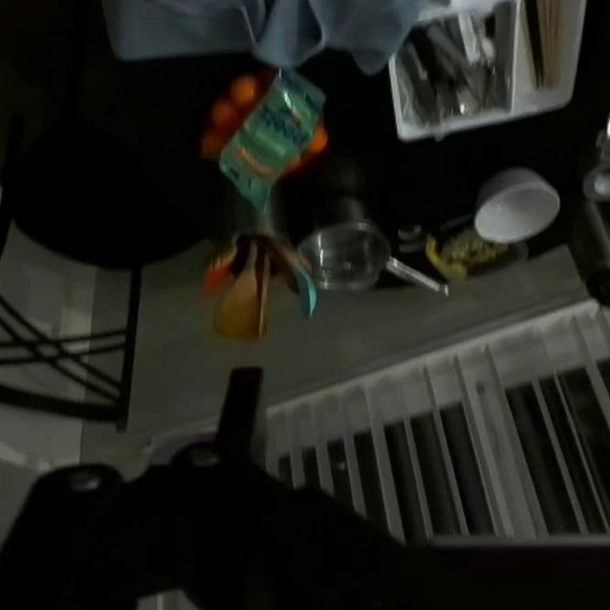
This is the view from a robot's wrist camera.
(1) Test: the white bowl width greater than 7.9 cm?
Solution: yes
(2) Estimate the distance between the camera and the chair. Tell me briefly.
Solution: Roughly 187 cm from the viewpoint.
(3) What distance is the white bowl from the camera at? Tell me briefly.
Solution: I'd estimate 124 cm.
